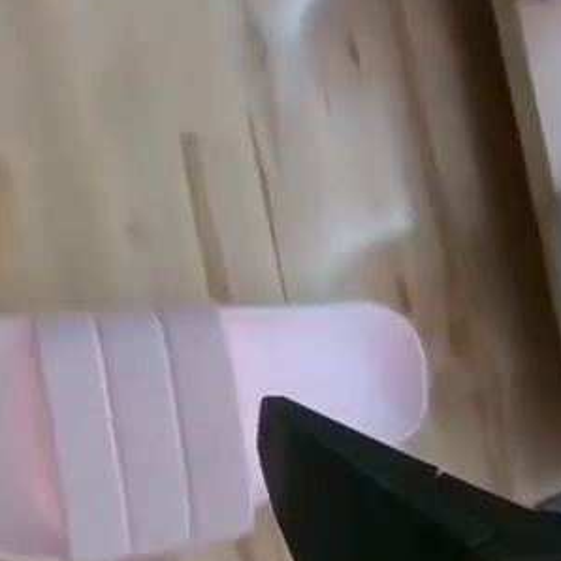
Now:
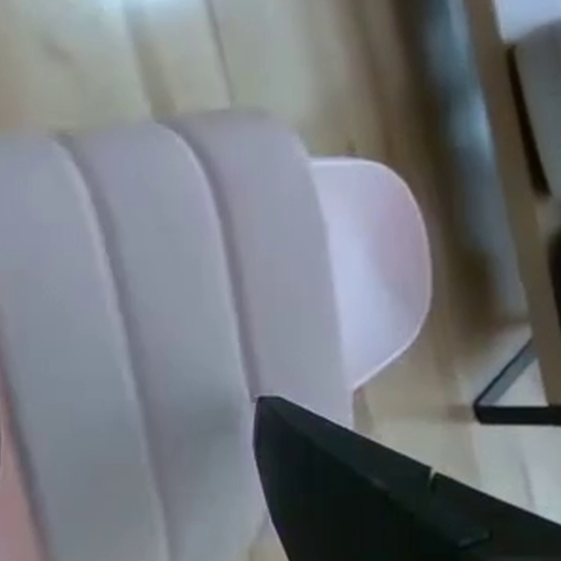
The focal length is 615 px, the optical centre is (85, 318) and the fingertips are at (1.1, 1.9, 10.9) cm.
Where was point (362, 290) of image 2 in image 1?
[374, 396]
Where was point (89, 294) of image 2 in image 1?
[97, 397]
